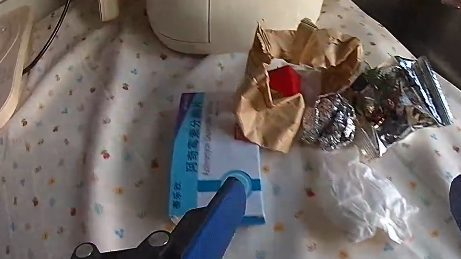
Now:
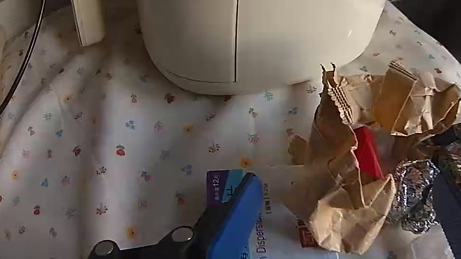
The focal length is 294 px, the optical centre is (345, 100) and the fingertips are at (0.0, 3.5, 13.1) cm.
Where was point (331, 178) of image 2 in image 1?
[251, 83]
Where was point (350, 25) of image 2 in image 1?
[293, 4]
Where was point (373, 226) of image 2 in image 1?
[286, 130]
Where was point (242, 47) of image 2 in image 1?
[213, 18]
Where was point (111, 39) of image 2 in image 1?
[123, 17]
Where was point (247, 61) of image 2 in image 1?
[217, 28]
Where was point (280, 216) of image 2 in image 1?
[224, 119]
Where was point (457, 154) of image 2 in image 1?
[368, 96]
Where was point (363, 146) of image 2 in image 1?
[284, 75]
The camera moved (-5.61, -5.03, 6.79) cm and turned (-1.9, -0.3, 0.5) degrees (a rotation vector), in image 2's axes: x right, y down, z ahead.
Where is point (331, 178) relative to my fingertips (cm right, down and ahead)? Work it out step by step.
Match in image 1: (251, 83)
Lens distortion: small
Without the rotation = (251, 83) rotated by (1.9, 0.3, -0.5) degrees = (252, 74)
Shift in y = 74 - 178 = -104 px
Pixels from centre = 74 - 100 = -26 px
Depth = (focal length * move down - pixels from centre * move ahead) / shift = (294 * (-5.03) - (-26) * 6.79) / (-104) = (-1478.82 - (-176.54)) / (-104) = -1302.28 / (-104) = 12.5 cm
Right of the camera = (x - centre x) * depth / focal length = (331 - 345) * 12.5 / 294 = -0.6 cm
Down from the camera = (y - centre y) * depth / focal length = (178 - 100) * 12.5 / 294 = 3.3 cm
From the fingertips = (right, down, depth) - fingertips = (-0.6, 3.3, 12.5) - (0.0, 3.5, 13.1) = (-0.6, -0.2, -0.6) cm
Between the fingers? yes
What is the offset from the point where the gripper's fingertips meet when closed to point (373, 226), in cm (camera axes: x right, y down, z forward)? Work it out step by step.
Match in image 1: (286, 130)
Lens distortion: too large to triangulate
Depth by eye ≈ 14.1 cm
Right of the camera ≈ 1.5 cm
Down from the camera ≈ 6.5 cm
From the fingertips = (right, down, depth) - fingertips = (1.5, 6.5, 14.1) - (0.0, 3.5, 13.1) = (1.5, 3.0, 1.0) cm
Between the fingers? no
